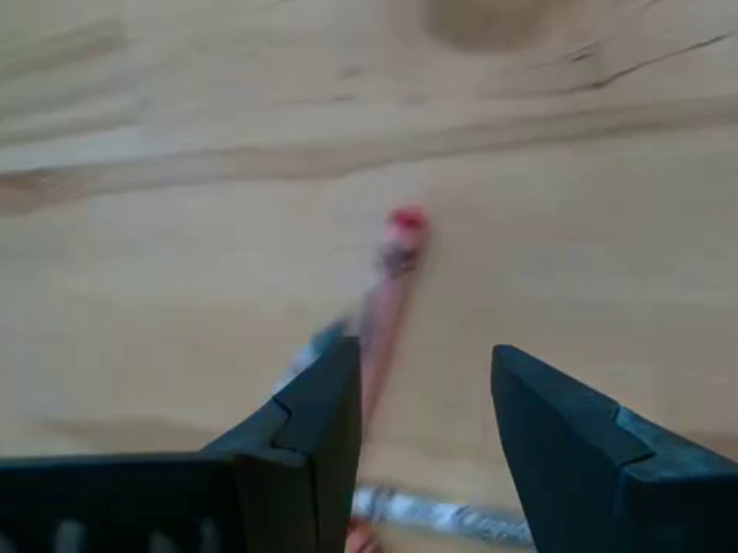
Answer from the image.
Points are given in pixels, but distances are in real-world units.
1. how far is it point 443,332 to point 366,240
3.3 centimetres
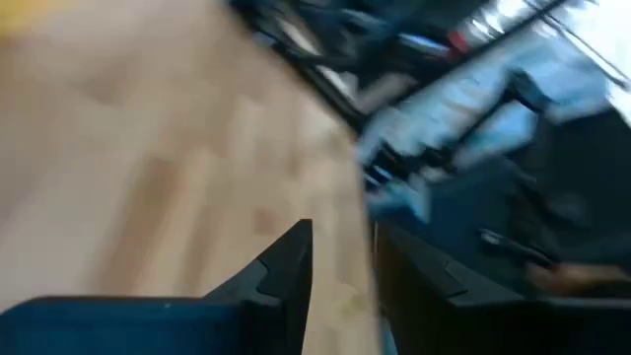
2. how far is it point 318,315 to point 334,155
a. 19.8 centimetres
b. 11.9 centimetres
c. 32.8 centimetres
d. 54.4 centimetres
c
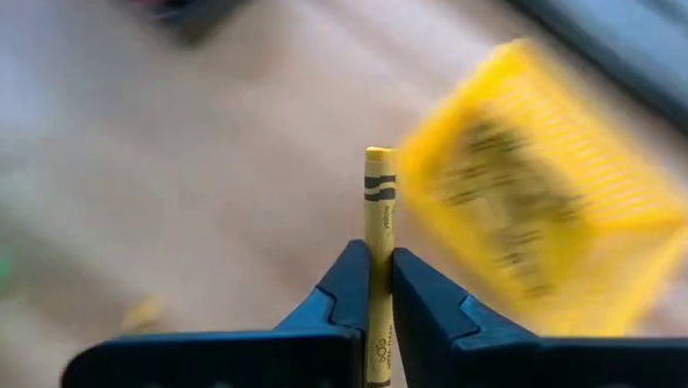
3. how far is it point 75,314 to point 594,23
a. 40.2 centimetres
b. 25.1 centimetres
a
